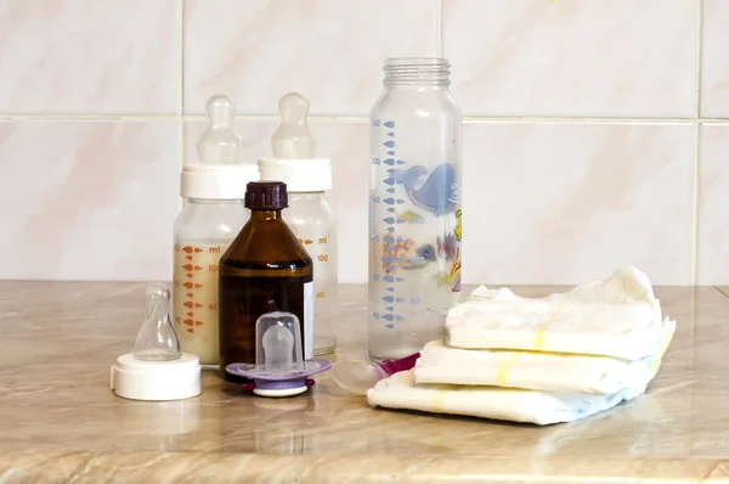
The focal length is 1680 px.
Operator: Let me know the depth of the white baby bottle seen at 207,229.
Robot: About 86.1 cm
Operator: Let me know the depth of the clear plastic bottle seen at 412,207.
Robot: About 84.7 cm
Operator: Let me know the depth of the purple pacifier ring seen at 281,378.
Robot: About 79.1 cm
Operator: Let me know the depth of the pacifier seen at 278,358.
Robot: About 80.1 cm
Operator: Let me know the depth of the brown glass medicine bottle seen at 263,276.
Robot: About 81.3 cm
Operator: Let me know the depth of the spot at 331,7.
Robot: About 112.8 cm
